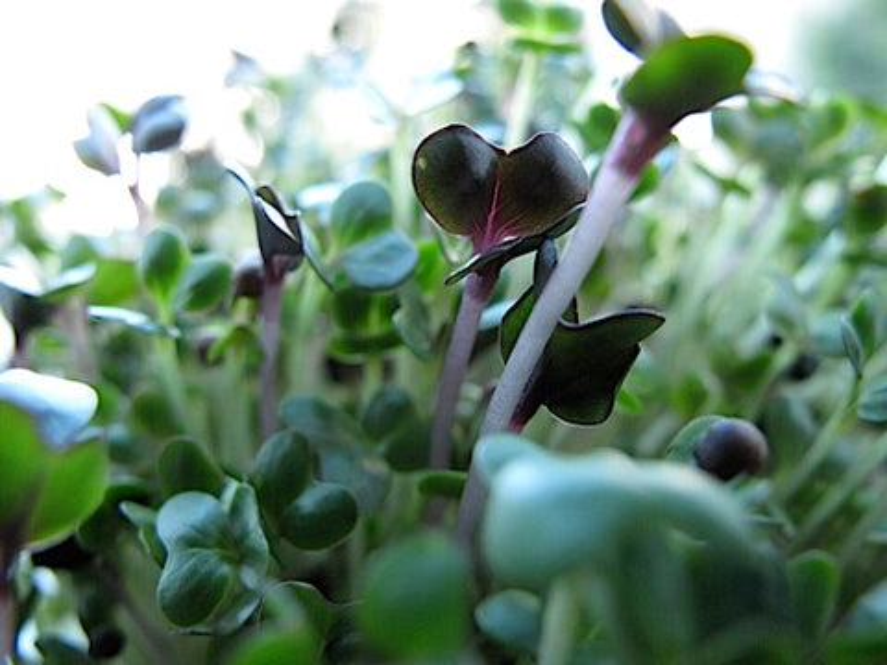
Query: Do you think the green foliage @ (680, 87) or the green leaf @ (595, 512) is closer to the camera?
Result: When the green foliage @ (680, 87) and the green leaf @ (595, 512) are compared by distance to the camera, the closer is the green leaf.
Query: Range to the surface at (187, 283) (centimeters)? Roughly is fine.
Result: The surface at (187, 283) is at a depth of 12 centimeters.
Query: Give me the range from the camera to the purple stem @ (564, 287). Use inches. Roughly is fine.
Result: The range from the camera to the purple stem @ (564, 287) is 4 inches.
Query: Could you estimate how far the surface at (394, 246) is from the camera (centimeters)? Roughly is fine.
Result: The distance from the camera to the surface at (394, 246) is 12 centimeters.
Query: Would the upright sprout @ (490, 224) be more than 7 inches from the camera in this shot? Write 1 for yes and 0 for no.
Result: 0
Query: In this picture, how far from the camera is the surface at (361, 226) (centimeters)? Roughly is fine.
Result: The z-distance from the camera to the surface at (361, 226) is 12 centimeters.
